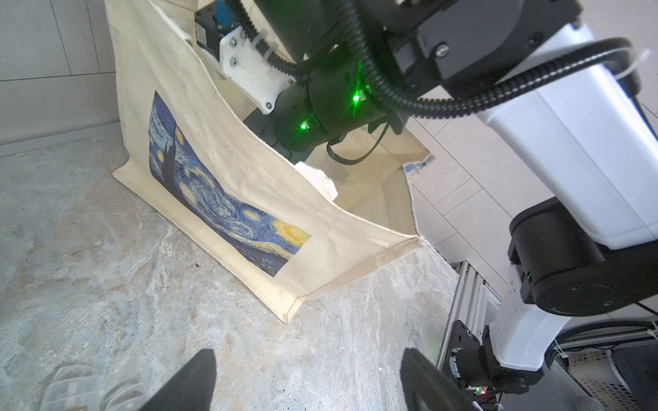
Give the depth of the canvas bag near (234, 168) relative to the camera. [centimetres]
Around 20.8 centimetres.

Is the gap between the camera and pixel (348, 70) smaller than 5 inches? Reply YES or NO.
NO

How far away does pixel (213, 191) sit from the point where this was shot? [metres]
It's roughly 0.252 metres from the lens.

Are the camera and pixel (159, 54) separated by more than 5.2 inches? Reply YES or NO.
YES

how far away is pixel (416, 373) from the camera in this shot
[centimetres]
8.2 centimetres from the camera.

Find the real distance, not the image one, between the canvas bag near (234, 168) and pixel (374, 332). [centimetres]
About 38.9 centimetres, straight-line.

